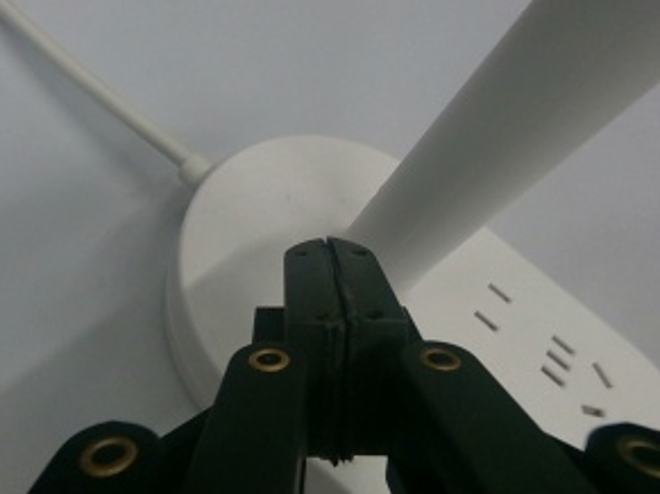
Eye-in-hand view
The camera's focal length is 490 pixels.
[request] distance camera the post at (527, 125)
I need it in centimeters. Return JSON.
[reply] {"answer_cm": 8.2}
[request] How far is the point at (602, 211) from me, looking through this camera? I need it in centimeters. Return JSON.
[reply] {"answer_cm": 25.5}
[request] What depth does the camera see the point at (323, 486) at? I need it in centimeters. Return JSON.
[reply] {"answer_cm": 10.3}
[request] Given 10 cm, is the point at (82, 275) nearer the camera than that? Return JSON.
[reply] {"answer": false}
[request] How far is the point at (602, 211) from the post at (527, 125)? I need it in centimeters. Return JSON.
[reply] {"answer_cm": 20.1}
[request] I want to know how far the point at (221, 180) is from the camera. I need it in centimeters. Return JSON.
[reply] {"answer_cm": 13.4}
